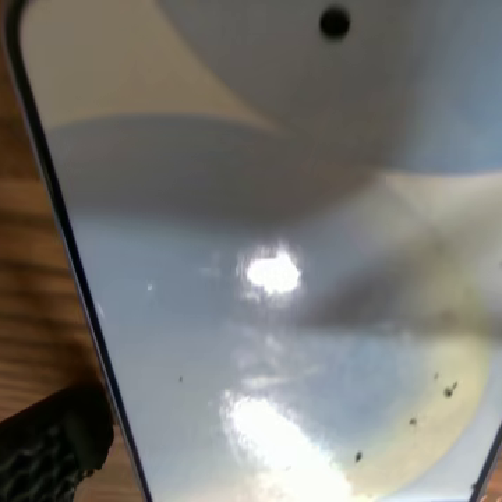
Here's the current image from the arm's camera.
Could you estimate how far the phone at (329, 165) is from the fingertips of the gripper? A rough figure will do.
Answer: 2 in.
